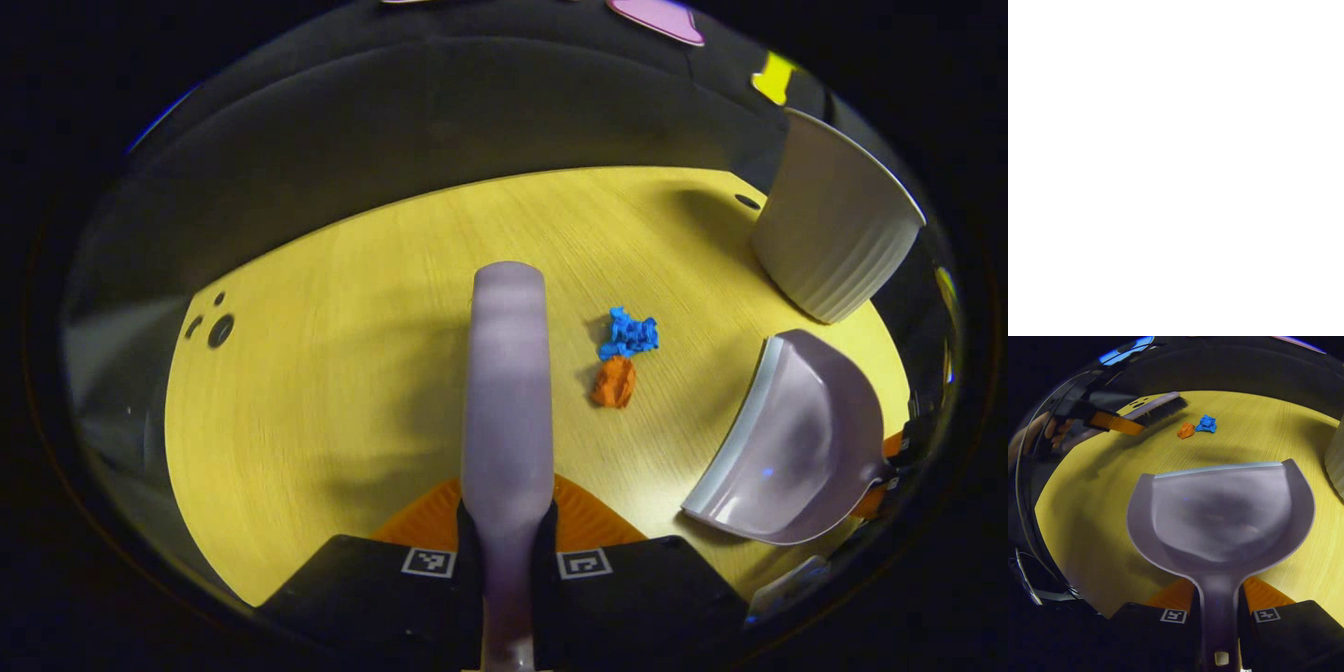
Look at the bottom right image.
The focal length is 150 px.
the surface at (1105, 522)/the surface at (1218, 559) farther from lens ... surface at (1105, 522)
the surface at (1266, 444)/the surface at (1328, 527) farther from lens ... surface at (1266, 444)
the dustpan at pixel (1221, 518)/the surface at (1249, 415) farther from lens ... surface at (1249, 415)
the surface at (1115, 579)/the surface at (1235, 517) farther from lens ... surface at (1115, 579)
